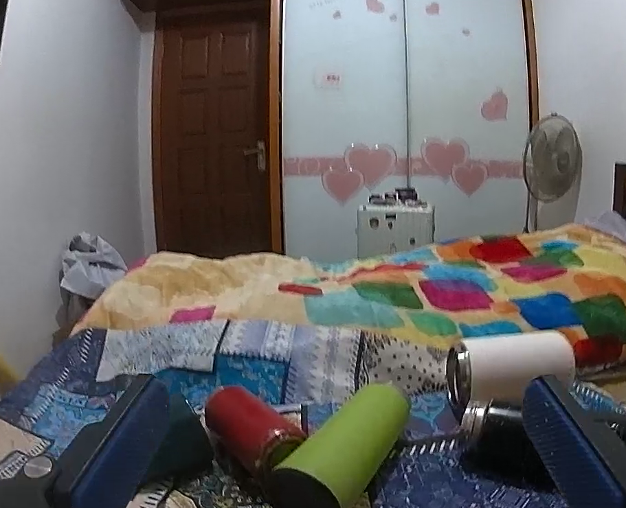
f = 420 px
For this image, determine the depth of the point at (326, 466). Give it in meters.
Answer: Its depth is about 0.273 m.
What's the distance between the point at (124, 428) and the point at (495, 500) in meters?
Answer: That's roughly 0.317 m.
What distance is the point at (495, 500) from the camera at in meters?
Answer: About 0.279 m from the camera.
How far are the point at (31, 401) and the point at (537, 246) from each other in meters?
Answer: About 1.339 m, straight-line.
